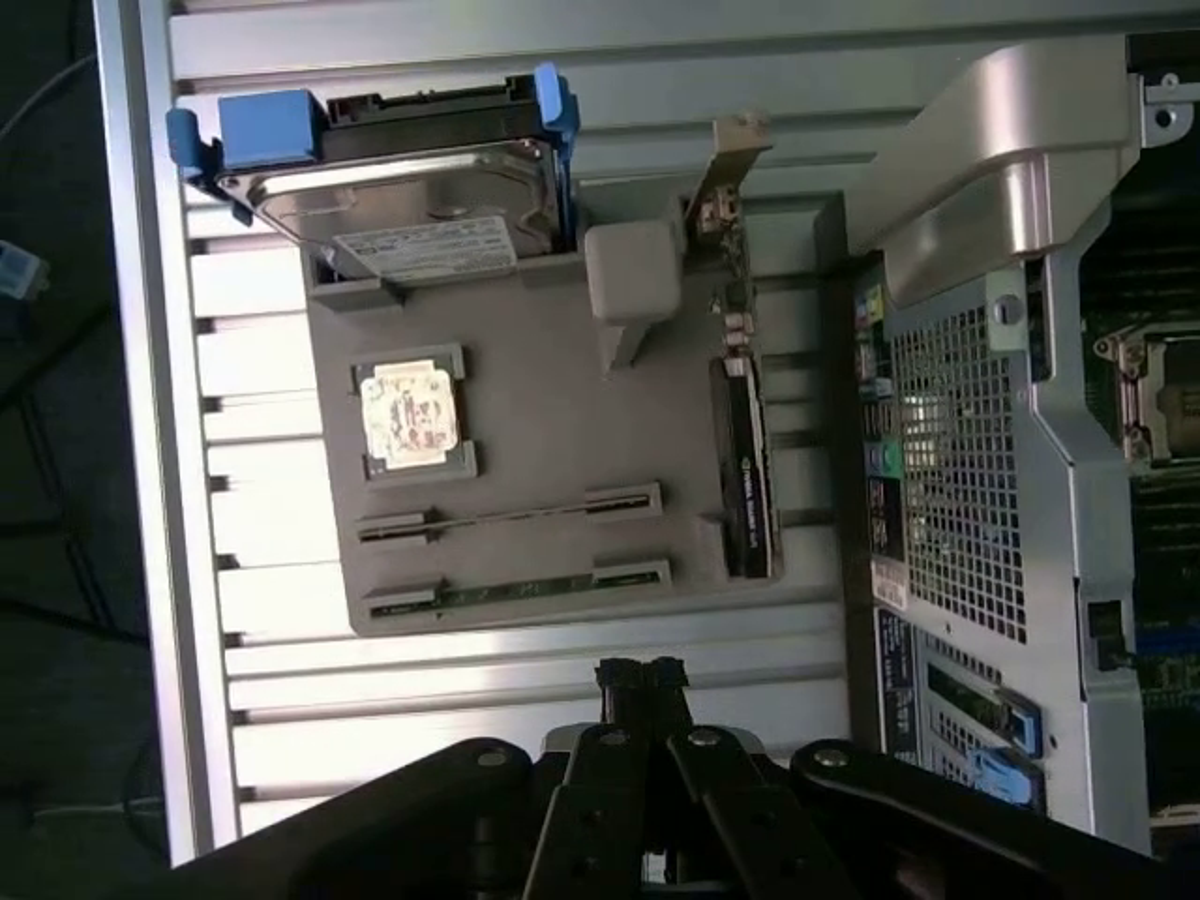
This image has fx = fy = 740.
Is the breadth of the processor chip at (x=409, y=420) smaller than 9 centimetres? yes
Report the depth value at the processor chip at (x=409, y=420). The processor chip at (x=409, y=420) sits about 13.7 inches away.
